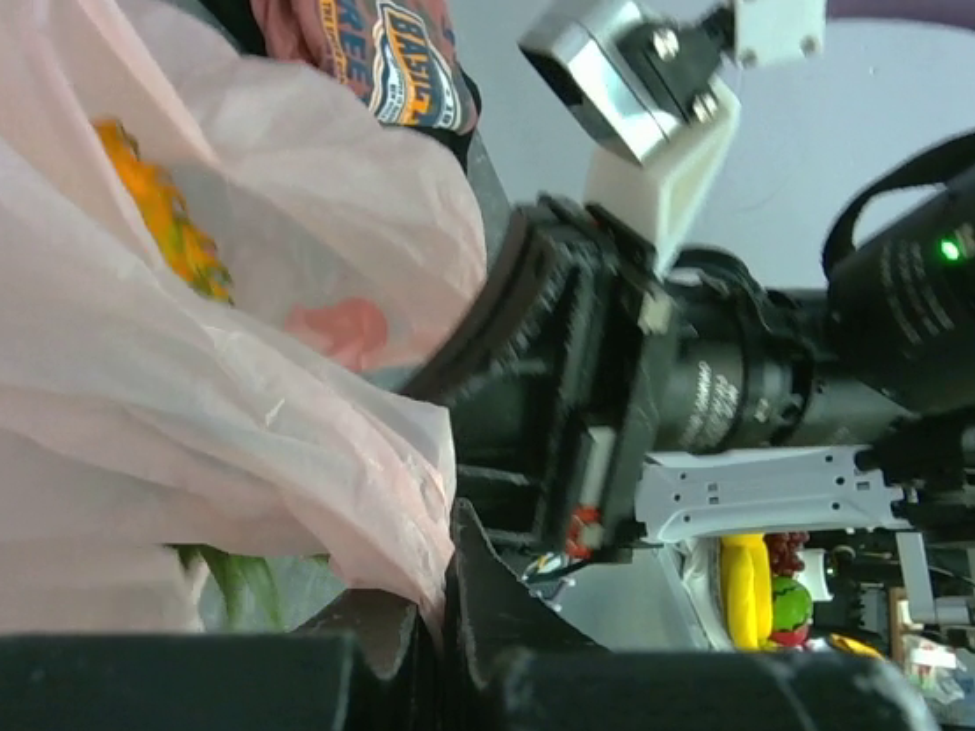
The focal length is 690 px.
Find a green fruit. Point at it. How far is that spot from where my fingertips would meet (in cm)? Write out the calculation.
Where the fingertips would meet: at (441, 510), depth ≈ 14.9 cm
Green fruit: at (793, 601), depth ≈ 105.7 cm
Ahead = object depth - fingertip depth = 105.7 - 14.9 = 90.8 cm
Right of the fingertips ≈ 53.4 cm
Down from the fingertips ≈ 25.5 cm
Distance = sqrt(ahead^2 + right^2 + down^2) = sqrt(90.8^2 + 53.4^2 + 25.5^2) = 108.4 cm
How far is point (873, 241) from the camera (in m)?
0.19
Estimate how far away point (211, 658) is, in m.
0.03
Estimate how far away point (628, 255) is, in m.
0.20
